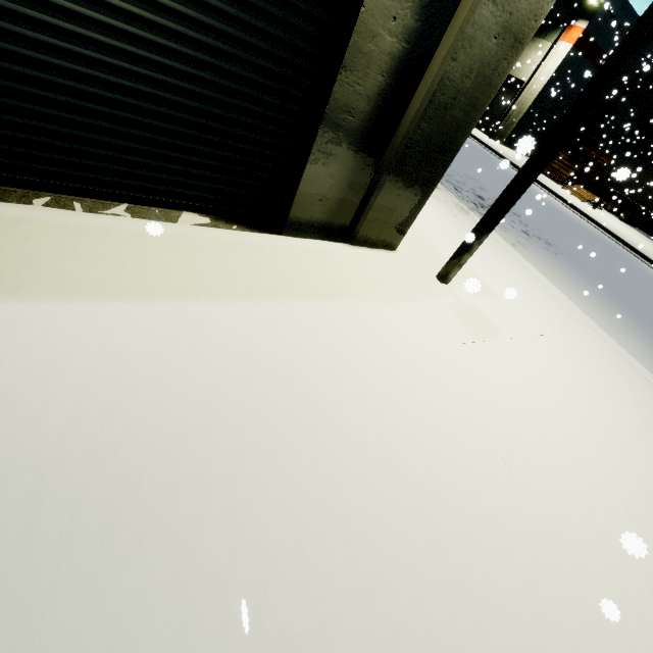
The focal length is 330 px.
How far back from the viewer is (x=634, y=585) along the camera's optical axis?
2.78 m

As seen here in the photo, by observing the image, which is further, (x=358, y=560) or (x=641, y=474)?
(x=641, y=474)

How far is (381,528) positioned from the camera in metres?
2.28

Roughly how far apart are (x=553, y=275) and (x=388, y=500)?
30.3 ft

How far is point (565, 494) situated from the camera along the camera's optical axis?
3.19m

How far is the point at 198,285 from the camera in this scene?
10.3ft

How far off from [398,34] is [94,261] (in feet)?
11.9

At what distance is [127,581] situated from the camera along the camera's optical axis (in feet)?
5.31

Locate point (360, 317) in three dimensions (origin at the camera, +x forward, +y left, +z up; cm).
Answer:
(384, -40, 10)

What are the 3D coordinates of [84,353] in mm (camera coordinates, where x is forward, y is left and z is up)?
(2287, 1697, -189)

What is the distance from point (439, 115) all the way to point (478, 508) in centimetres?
416

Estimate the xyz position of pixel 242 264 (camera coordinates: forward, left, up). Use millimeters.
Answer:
(3629, 936, 686)

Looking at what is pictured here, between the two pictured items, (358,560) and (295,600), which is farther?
(358,560)

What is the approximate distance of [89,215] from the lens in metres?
3.21

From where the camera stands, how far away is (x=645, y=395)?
546cm

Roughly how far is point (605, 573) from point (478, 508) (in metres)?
1.23

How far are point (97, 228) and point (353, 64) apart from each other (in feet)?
9.85

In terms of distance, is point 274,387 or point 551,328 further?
point 551,328

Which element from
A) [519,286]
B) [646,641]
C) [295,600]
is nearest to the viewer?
[295,600]

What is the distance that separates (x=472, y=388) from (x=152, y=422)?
3253 millimetres

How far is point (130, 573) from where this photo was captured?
164 centimetres

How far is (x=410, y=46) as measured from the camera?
3.36 m

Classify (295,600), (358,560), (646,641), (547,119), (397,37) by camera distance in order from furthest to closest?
(547,119) → (397,37) → (646,641) → (358,560) → (295,600)
